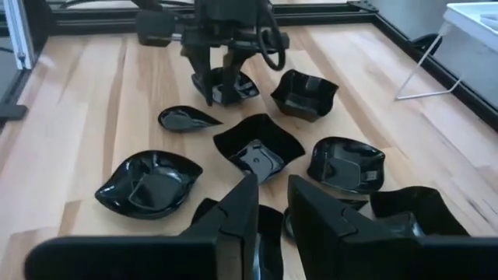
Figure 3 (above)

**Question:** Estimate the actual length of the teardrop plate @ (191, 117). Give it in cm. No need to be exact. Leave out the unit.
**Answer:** 8

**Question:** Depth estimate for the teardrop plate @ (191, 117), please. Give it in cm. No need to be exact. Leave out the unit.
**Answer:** 37

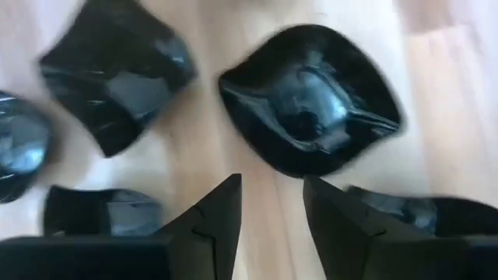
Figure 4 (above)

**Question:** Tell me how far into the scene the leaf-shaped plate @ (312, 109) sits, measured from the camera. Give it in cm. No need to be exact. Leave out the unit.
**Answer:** 15

